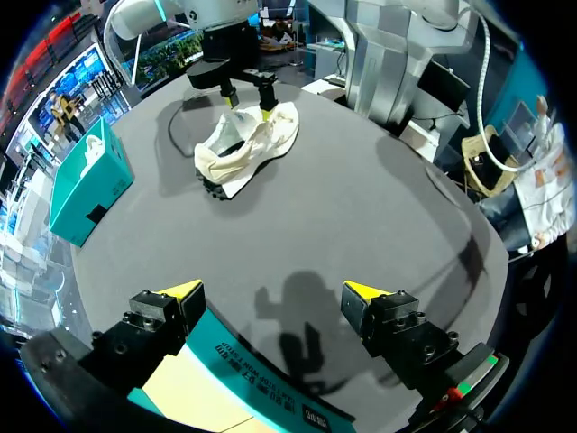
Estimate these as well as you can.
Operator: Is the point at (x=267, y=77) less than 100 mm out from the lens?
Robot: Nope
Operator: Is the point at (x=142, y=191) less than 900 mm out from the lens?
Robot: Yep
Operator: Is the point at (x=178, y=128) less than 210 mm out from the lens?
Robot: Nope
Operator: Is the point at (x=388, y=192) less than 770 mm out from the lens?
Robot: Yep
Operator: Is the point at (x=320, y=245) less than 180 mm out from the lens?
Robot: Nope
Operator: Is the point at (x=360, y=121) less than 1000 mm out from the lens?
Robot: Yep
